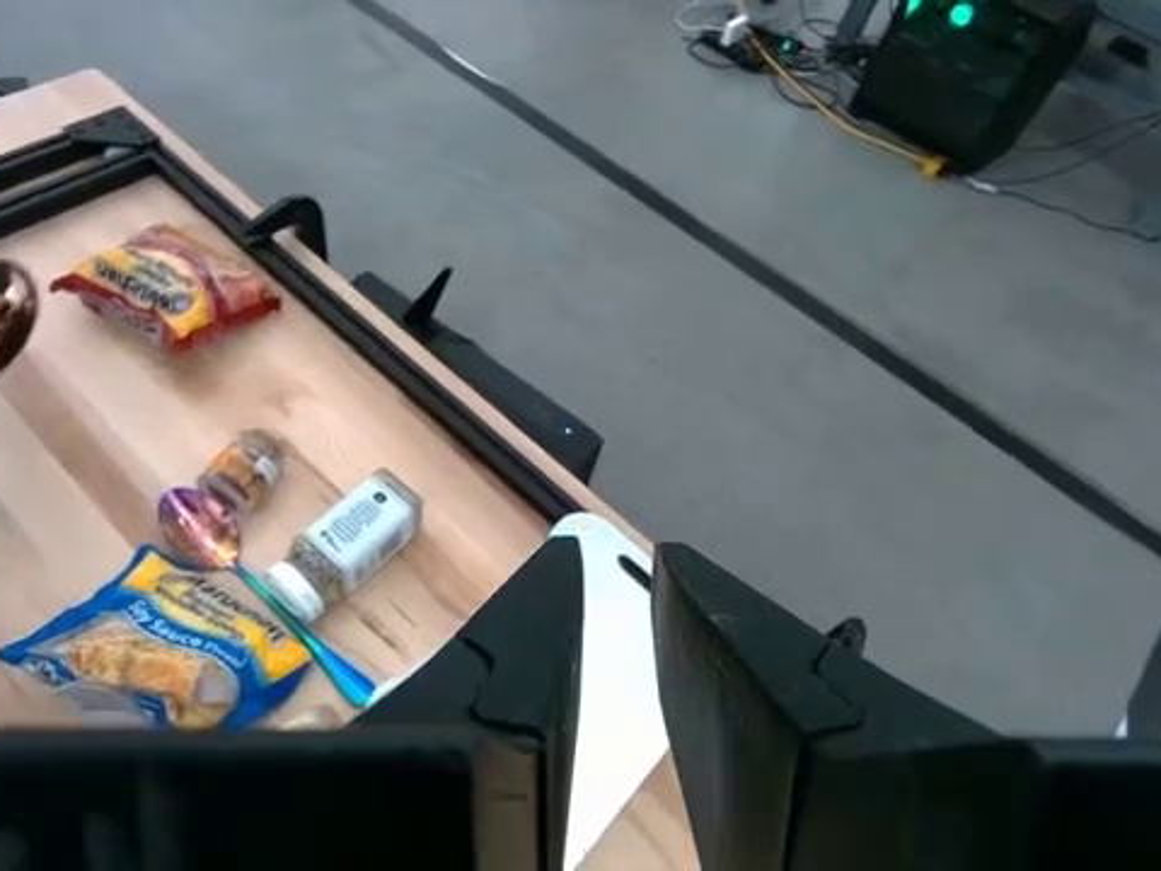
The distance between the camera and the small white-capped bottle comes out to 52 cm.
To grasp the small white-capped bottle, the gripper must open about 5 cm.
The maximum extent of the small white-capped bottle is roughly 11 cm.
